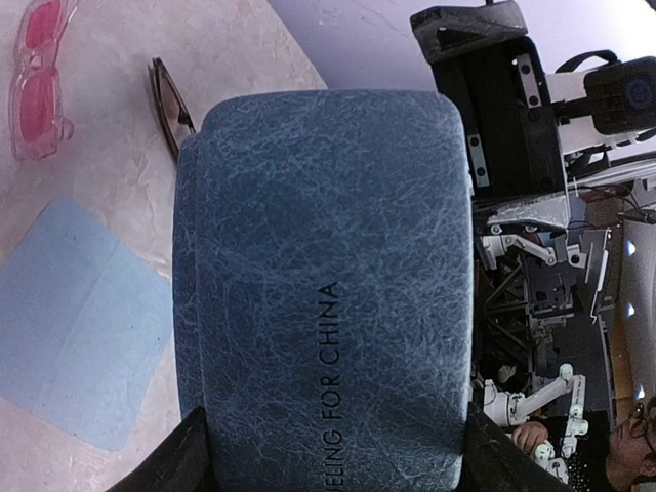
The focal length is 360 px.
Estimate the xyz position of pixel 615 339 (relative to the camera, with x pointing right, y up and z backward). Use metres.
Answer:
(3.529, -1.148, -3.384)

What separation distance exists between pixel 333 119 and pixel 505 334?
3.806 meters

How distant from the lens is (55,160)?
8.02 inches

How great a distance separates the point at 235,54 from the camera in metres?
0.390

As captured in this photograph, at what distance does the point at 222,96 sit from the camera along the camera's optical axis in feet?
1.184

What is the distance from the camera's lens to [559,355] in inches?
120.24

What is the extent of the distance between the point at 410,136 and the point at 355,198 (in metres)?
0.019

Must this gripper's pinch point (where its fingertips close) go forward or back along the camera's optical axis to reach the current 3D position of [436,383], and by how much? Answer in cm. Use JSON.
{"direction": "back", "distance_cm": 1.9}

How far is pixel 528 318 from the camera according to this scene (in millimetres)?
3276

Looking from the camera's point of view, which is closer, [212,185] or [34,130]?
[212,185]

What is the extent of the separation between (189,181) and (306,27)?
1.939ft

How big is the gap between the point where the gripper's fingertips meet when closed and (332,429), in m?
0.020

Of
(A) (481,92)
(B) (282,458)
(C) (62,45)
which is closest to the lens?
(B) (282,458)

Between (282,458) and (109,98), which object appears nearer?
(282,458)

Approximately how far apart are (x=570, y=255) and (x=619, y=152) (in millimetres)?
298

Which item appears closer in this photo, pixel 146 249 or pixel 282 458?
pixel 282 458

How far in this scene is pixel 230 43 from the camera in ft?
1.265

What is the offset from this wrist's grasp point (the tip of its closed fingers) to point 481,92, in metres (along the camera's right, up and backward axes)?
(0.083, 0.136, -0.083)

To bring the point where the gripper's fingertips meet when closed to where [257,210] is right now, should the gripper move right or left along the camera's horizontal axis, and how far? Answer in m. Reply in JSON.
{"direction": "left", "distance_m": 0.017}

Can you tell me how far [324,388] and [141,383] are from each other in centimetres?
21.6

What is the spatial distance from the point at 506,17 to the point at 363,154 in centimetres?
14.1

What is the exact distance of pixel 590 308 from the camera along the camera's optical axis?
587 millimetres

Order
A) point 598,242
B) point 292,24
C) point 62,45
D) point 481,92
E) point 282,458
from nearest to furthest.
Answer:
point 282,458 → point 481,92 → point 62,45 → point 292,24 → point 598,242

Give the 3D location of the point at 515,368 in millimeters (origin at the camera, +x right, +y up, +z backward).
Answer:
(1691, -1108, -2873)

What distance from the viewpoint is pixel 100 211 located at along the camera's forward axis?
0.231 meters

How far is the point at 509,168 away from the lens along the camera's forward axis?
18.1cm

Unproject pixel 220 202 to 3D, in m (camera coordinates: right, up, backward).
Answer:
(-0.025, 0.010, -0.080)
